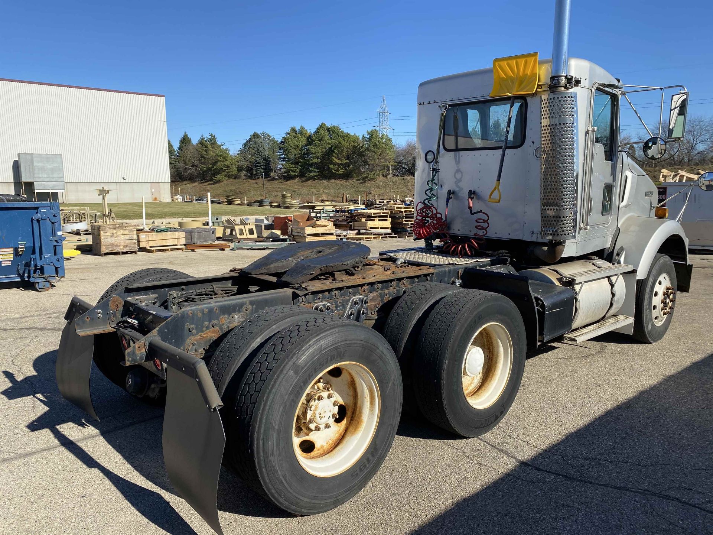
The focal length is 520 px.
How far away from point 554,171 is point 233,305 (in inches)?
131

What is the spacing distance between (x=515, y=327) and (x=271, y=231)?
16.4 m

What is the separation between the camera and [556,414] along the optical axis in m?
4.29

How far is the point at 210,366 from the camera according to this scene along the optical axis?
9.45 ft

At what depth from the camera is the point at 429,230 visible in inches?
235

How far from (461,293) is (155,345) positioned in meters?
2.20

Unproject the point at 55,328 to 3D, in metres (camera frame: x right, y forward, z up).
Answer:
(-3.87, 6.71, -0.79)

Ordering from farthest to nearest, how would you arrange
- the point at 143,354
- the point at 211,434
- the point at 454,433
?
1. the point at 454,433
2. the point at 143,354
3. the point at 211,434

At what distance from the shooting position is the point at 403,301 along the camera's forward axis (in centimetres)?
399

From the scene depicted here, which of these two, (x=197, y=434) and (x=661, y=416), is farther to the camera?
(x=661, y=416)

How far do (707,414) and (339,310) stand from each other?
10.3 ft

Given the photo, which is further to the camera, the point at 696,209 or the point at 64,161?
the point at 64,161

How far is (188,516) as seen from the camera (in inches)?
114

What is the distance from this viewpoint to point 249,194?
72688 millimetres

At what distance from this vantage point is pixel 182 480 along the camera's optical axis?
2605mm

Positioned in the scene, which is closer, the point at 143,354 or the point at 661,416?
the point at 143,354

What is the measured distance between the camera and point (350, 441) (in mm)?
3125

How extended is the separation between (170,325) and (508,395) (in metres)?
2.60

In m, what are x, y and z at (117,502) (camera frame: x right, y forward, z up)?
(-1.38, 3.01, -1.36)

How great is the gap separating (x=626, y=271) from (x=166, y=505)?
16.8ft

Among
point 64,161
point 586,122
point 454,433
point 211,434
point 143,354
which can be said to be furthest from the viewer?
point 64,161

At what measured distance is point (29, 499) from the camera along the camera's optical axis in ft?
10.00

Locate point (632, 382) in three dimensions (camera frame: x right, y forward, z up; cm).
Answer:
(265, 501, -110)
